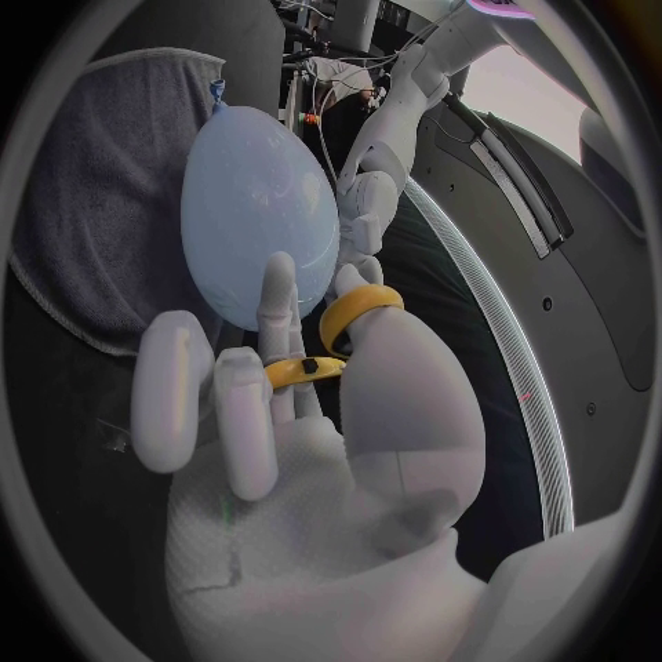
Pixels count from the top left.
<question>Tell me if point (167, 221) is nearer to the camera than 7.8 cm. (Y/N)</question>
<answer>N.</answer>
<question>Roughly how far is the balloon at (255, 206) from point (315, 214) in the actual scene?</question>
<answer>5.0 cm.</answer>
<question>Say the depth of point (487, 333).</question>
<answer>123.5 cm.</answer>
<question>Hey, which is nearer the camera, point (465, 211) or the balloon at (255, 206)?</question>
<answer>The balloon at (255, 206).</answer>
